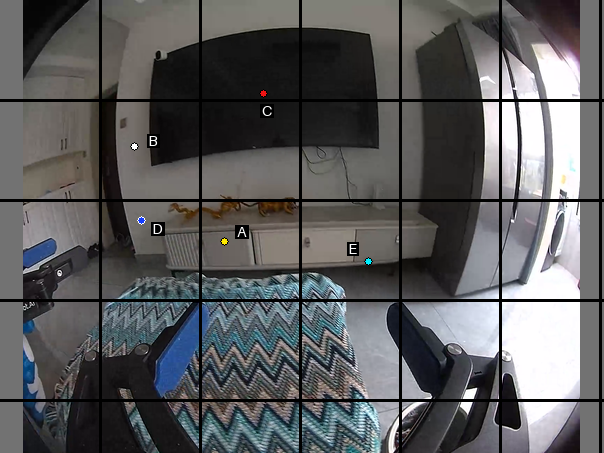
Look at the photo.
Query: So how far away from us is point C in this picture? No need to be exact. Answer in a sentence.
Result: I'd estimate 1.1 m.
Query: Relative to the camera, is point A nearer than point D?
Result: Yes.
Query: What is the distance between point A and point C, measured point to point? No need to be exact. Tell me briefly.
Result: Roughly 0.9 m in a straight line.
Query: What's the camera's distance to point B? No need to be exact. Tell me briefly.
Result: Close to 1.2 m.
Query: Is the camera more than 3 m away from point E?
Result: No.
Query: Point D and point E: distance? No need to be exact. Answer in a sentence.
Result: I'd say 1.8 m.
